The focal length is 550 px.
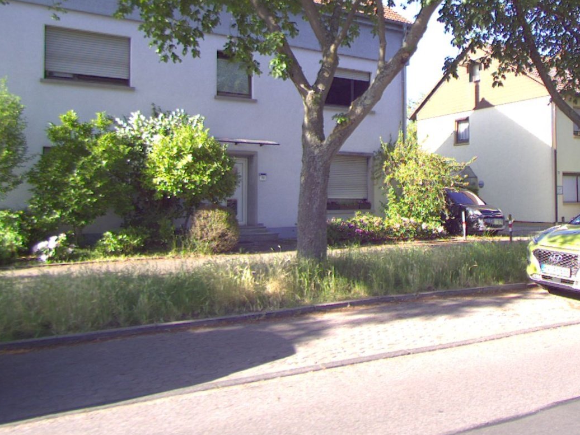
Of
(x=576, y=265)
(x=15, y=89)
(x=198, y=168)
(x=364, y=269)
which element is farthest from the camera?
(x=15, y=89)

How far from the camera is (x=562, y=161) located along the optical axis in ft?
79.5

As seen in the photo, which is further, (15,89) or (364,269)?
(15,89)

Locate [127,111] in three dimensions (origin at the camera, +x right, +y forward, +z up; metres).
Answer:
(-4.10, 14.42, 2.60)

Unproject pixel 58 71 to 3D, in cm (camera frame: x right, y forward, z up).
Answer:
(-588, 1457, 361)

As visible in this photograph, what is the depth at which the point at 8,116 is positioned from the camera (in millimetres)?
12528

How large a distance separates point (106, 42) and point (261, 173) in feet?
18.3

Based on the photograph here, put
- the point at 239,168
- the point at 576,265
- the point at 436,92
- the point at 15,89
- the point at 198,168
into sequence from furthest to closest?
the point at 436,92 → the point at 239,168 → the point at 15,89 → the point at 198,168 → the point at 576,265

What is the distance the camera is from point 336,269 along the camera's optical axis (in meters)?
8.42

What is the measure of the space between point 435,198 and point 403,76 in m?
4.70

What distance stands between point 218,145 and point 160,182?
1.63 metres

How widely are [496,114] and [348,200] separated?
11.9m

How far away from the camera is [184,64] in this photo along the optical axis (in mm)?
15889

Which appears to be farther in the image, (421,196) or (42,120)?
(421,196)

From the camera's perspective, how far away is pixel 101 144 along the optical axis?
13061mm

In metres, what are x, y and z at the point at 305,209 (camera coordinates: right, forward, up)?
(0.26, 8.52, 0.12)

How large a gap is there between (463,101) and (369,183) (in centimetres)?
1190

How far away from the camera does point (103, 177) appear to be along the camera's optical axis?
1290 centimetres

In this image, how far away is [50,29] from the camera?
14.5m

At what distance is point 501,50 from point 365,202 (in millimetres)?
7844

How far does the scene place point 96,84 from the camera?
14853 mm

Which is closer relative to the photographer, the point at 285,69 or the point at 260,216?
the point at 285,69

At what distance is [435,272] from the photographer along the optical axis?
8.84 meters
